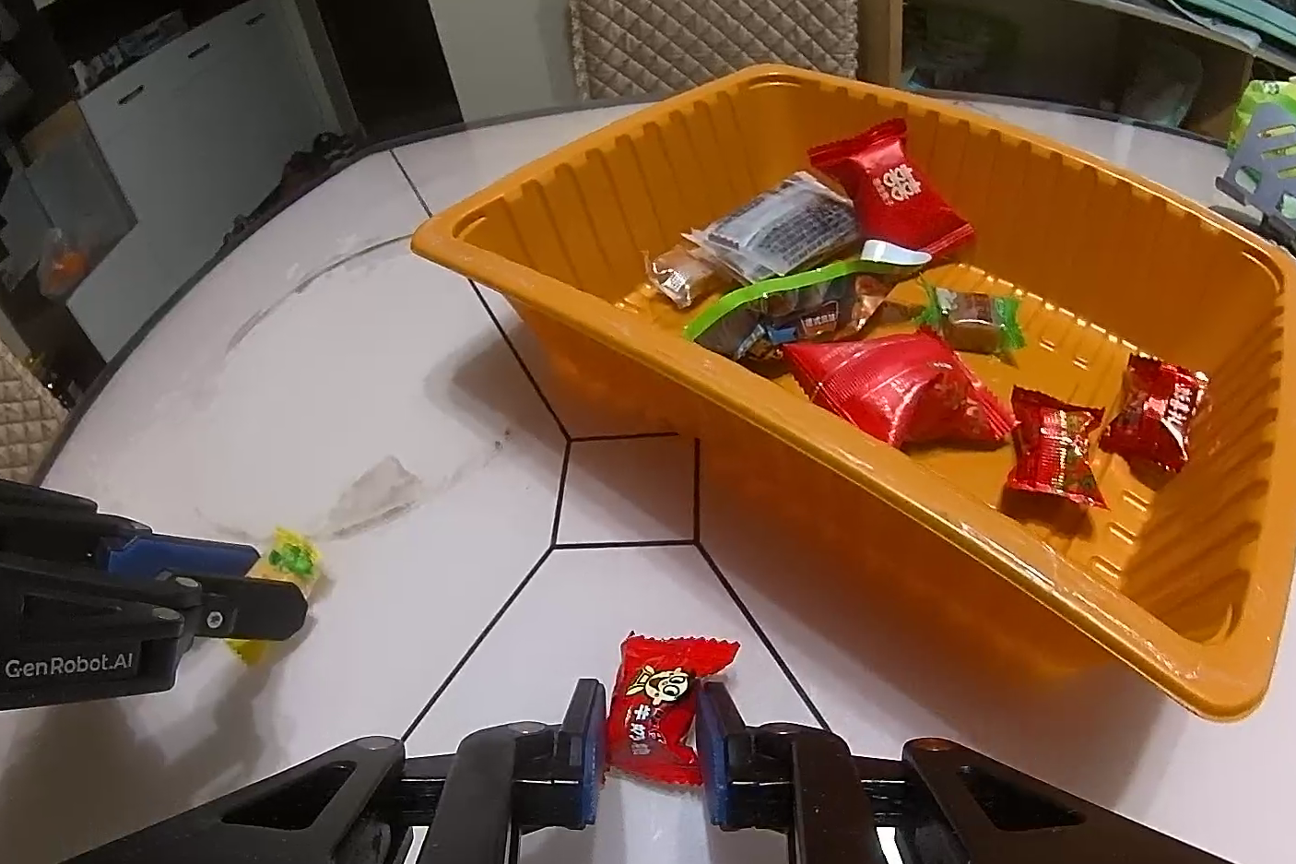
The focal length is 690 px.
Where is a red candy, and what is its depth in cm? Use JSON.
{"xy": [653, 704], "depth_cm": 14.3}
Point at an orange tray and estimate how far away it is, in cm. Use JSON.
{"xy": [1176, 579], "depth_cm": 14.1}
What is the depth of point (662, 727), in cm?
14.1
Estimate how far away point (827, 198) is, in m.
0.273
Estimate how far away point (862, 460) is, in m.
0.132
